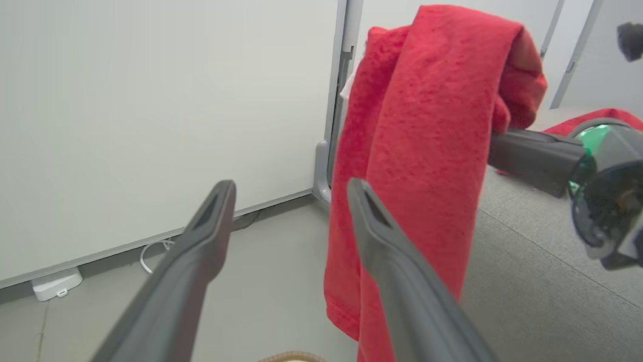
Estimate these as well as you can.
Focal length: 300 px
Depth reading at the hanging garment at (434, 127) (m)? 0.146
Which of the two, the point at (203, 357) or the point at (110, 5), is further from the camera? point at (203, 357)
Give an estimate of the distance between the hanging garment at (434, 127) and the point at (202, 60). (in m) 0.561
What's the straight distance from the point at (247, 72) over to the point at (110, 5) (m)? 0.275
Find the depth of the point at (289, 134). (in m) 0.782
